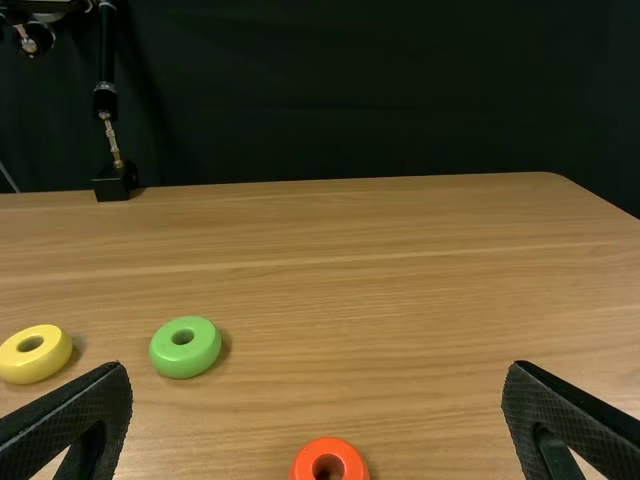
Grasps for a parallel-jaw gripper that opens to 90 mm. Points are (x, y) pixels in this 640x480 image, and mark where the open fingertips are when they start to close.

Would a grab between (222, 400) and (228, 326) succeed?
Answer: No

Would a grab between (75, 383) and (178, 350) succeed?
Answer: No

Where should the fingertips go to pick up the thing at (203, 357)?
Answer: [[138, 368], [233, 338]]

